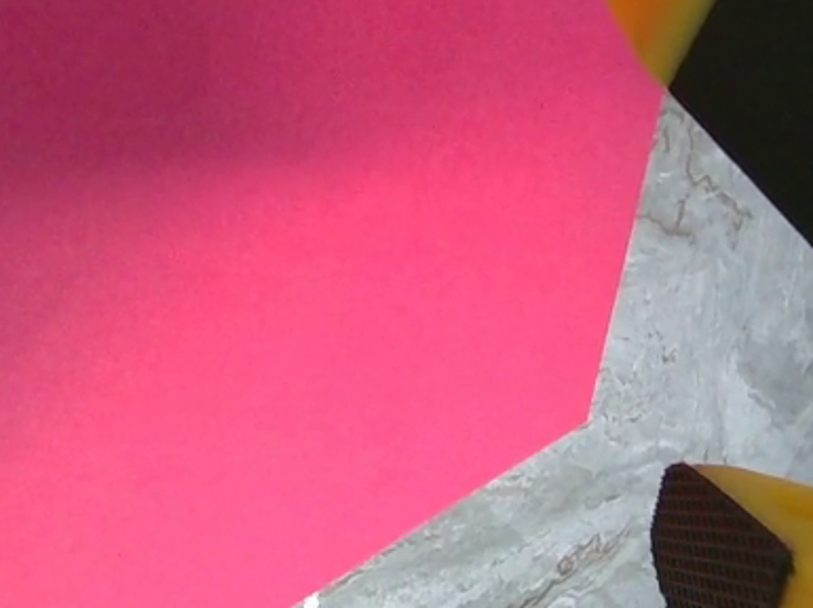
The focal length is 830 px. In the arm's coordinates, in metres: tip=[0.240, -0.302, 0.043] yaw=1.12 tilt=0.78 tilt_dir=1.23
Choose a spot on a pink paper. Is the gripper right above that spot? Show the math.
Pink paper: pixel (163, 102)
Where the gripper would land: (152, 395)
Gap right in the picture ≈ 0.005 m
Gap up in the picture ≈ 0.040 m
Picture right, in the arm's axes = (cos(yaw), sin(yaw)) = (cos(1.12), sin(1.12)) = (0.436, 0.900)
Picture up, in the arm's axes = (-sin(yaw), cos(yaw)) = (-0.900, 0.436)
Move = gap right × picture right + gap up × picture up = 0.005 × (0.436, 0.900) + 0.040 × (-0.900, 0.436) = (-0.034, 0.022) m
Target = tip + move = (0.240, -0.302) + (-0.034, 0.022) = (0.206, -0.280) m
Distance to move = √((-0.034)² + 0.022²) = 0.040 m
Lined up (within 0.02 m)? 0.040 ≥ 0.02, so no
